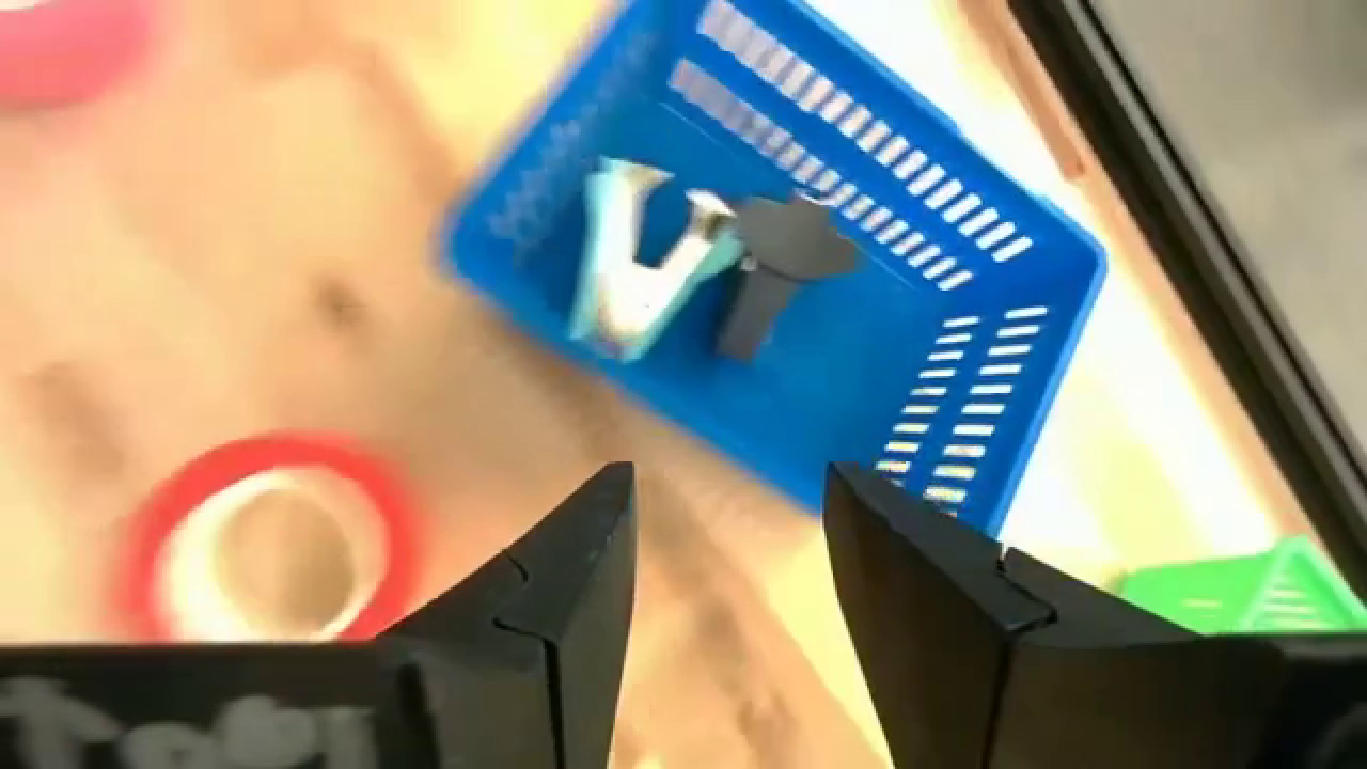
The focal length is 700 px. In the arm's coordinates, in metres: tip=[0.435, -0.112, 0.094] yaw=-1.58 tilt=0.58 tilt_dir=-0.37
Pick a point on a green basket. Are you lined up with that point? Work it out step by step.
Green basket: at (1274, 590)
Where the gripper would land: (634, 504)
Gap right in the picture ~ 0.201 m
Gap up in the picture ~ -0.026 m
Picture right, in the arm's axes = (cos(yaw), sin(yaw)) = (cos(-1.58), sin(-1.58)) = (-0.009, -1.000)
Picture up, in the arm's axes = (-sin(yaw), cos(yaw)) = (1.000, -0.009)
Move = gap right * picture right + gap up * picture up = 0.201 * (-0.009, -1.000) + (-0.026) * (1.000, -0.009) = (-0.028, -0.201) m
Goal = tip + move = (0.435, -0.112) + (-0.028, -0.201) = (0.407, -0.313) m
Distance to move = sqrt((-0.028)**2 + (-0.201)**2) = 0.203 m
Lined up (within 0.02 m)? 0.203 >= 0.02, so no
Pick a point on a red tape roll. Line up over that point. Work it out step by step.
Red tape roll: at (259, 456)
Where the gripper would land: (634, 504)
Gap right in the picture ~ -0.093 m
Gap up in the picture ~ 0.009 m
Picture right, in the arm's axes = (cos(yaw), sin(yaw)) = (cos(-1.58), sin(-1.58)) = (-0.009, -1.000)
Picture up, in the arm's axes = (-sin(yaw), cos(yaw)) = (1.000, -0.009)
Move = gap right * picture right + gap up * picture up = -0.093 * (-0.009, -1.000) + 0.009 * (1.000, -0.009) = (0.010, 0.093) m
Goal = tip + move = (0.435, -0.112) + (0.010, 0.093) = (0.445, -0.019) m
Distance to move = sqrt(0.010**2 + 0.093**2) = 0.094 m
Lined up before moving (within 0.02 m)? 0.094 >= 0.02, so no
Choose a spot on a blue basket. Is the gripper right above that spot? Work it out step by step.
Blue basket: at (904, 372)
Where the gripper would land: (634, 504)
Gap right in the picture ~ 0.093 m
Gap up in the picture ~ 0.045 m
Picture right, in the arm's axes = (cos(yaw), sin(yaw)) = (cos(-1.58), sin(-1.58)) = (-0.009, -1.000)
Picture up, in the arm's axes = (-sin(yaw), cos(yaw)) = (1.000, -0.009)
Move = gap right * picture right + gap up * picture up = 0.093 * (-0.009, -1.000) + 0.045 * (1.000, -0.009) = (0.044, -0.093) m
Goal = tip + move = (0.435, -0.112) + (0.044, -0.093) = (0.479, -0.205) m
Distance to move = sqrt(0.044**2 + (-0.093)**2) = 0.103 m
Lined up (within 0.02 m)? 0.103 >= 0.02, so no
